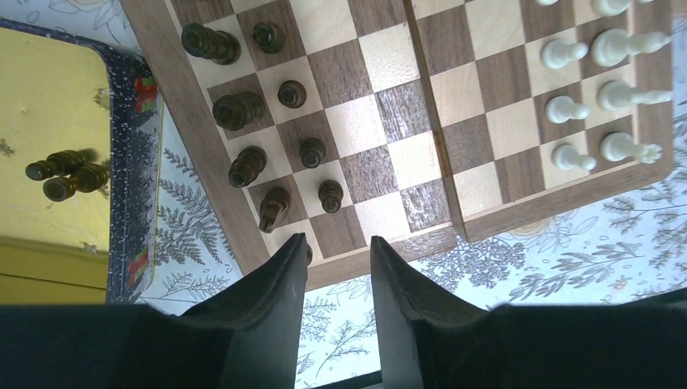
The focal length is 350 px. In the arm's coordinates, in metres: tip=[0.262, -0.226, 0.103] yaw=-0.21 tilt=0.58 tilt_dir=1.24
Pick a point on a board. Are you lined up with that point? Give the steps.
Board: at (369, 121)
Going straight down, the gripper lands at: (334, 207)
Error right in the picture ≈ 0.021 m
Error up in the picture ≈ 0.044 m
Picture right, in the arm's axes = (cos(yaw), sin(yaw)) = (cos(-0.21), sin(-0.21)) = (0.978, -0.208)
Picture up, in the arm's axes = (-sin(yaw), cos(yaw)) = (0.208, 0.978)
Move = error right * picture right + error up * picture up = 0.021 * (0.978, -0.208) + 0.044 * (0.208, 0.978) = (0.030, 0.039) m
New position = tip + move = (0.262, -0.226) + (0.030, 0.039) = (0.292, -0.187) m
Length of the move = sqrt(0.030^2 + 0.039^2) = 0.049 m
Lined up (within 0.02 m)? 0.049 >= 0.02, so no
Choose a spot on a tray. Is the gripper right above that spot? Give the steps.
Tray: at (49, 89)
Going straight down, the gripper lands at: (334, 207)
Error right in the picture ≈ -0.171 m
Error up in the picture ≈ 0.064 m
Picture right, in the arm's axes = (cos(yaw), sin(yaw)) = (cos(-0.21), sin(-0.21)) = (0.978, -0.208)
Picture up, in the arm's axes = (-sin(yaw), cos(yaw)) = (0.208, 0.978)
Move = error right * picture right + error up * picture up = -0.171 * (0.978, -0.208) + 0.064 * (0.208, 0.978) = (-0.154, 0.098) m
New position = tip + move = (0.262, -0.226) + (-0.154, 0.098) = (0.108, -0.128) m
Length of the move = sqrt((-0.154)^2 + 0.098^2) = 0.183 m
Lined up (within 0.02 m)? 0.183 >= 0.02, so no
